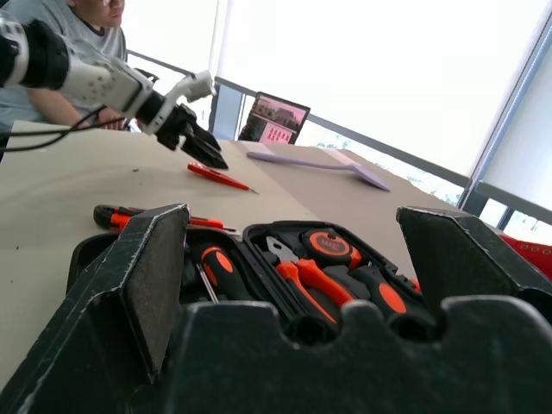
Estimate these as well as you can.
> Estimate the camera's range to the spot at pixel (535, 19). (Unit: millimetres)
Roughly 771 millimetres
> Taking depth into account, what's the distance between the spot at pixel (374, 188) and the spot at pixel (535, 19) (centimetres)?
Roughly 54.5 centimetres
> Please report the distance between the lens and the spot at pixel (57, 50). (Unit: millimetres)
Roughly 339 millimetres
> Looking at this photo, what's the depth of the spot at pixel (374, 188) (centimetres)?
Roughly 70.5 centimetres
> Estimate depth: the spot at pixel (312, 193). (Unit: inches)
Roughly 23.2 inches
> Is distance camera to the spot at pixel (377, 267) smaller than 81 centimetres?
Yes
